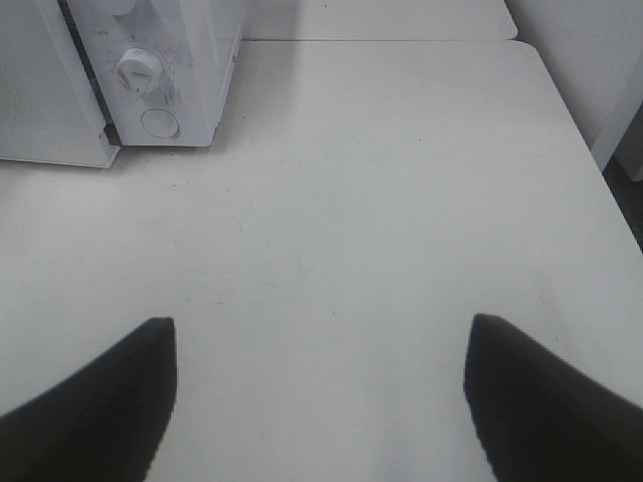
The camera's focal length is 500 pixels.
Give me the side offset to the round button seen at column 159, row 123, measured from the fingertips.
A) right: 0.151 metres B) left: 0.151 metres
=> B)
Which direction and how far sideways to align the fingertips with the microwave seen at column 101, row 75?
A) right: 0.190 metres B) left: 0.190 metres
=> B)
How far ahead of your fingertips is the round button seen at column 159, row 123, counting only the way the gripper faces?
A) 0.398 metres B) 0.816 metres
=> A)
What is the projected distance from the fingertips to the microwave seen at column 101, row 75 along the approach direction?
A) 0.095 metres B) 0.375 metres C) 0.189 metres
=> B)
I'm the arm. In my wrist camera, how far is the microwave seen at column 101, row 75 above or below where I'm pointing?
A) down: 0.032 metres B) up: 0.032 metres
=> B)
